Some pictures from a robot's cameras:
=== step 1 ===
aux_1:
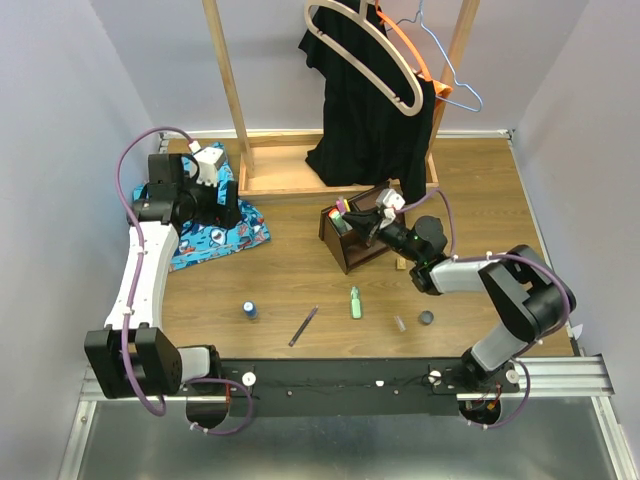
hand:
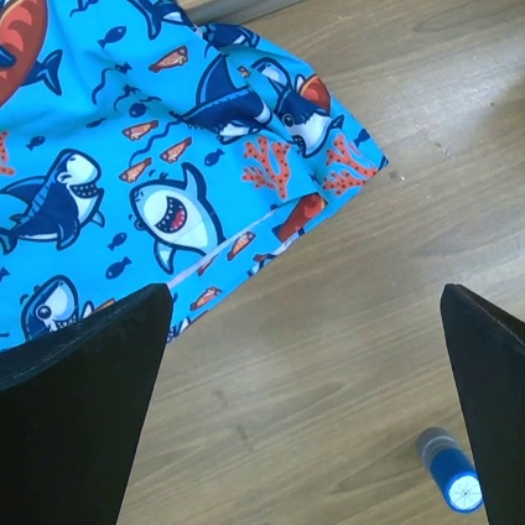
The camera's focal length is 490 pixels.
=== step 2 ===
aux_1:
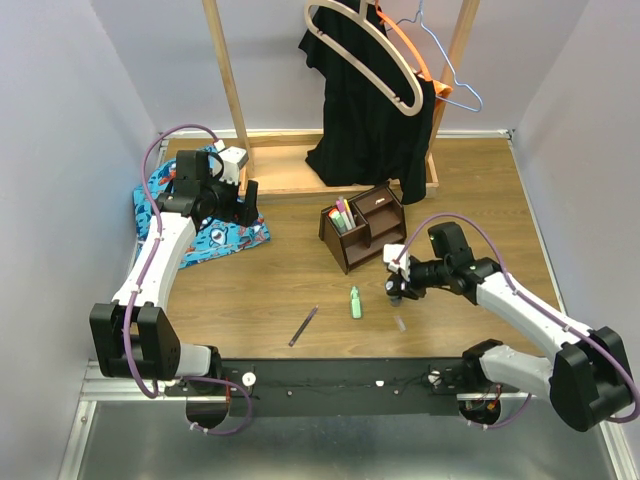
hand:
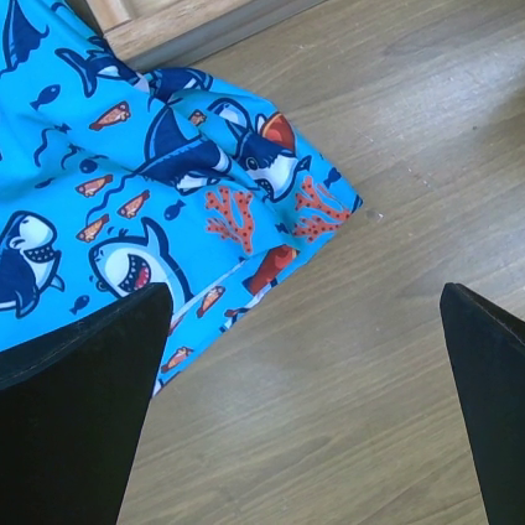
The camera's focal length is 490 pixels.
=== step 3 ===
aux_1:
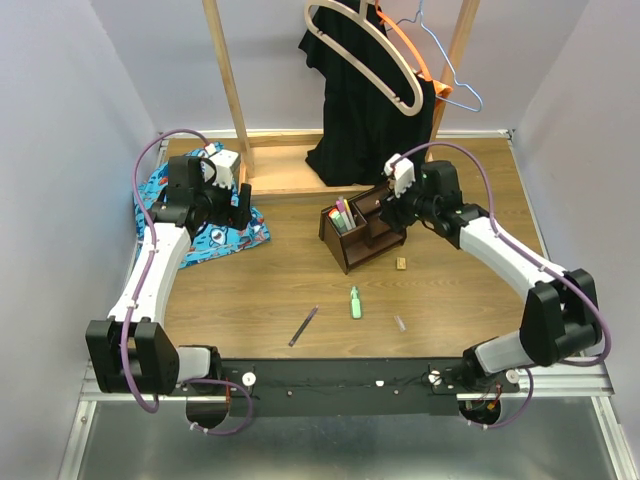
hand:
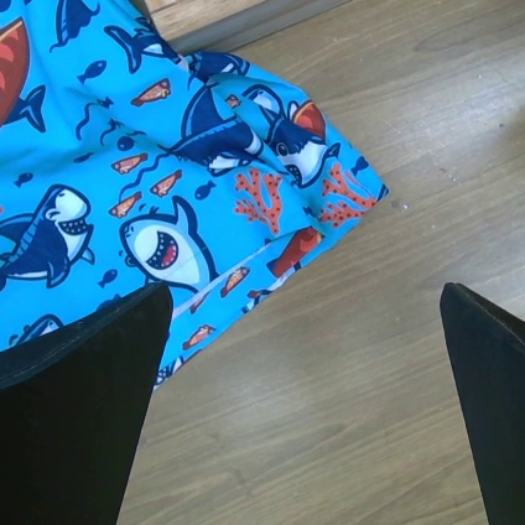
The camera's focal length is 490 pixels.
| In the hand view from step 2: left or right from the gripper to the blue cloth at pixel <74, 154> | left |
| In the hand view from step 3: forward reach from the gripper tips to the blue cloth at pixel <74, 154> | 14.1 cm |
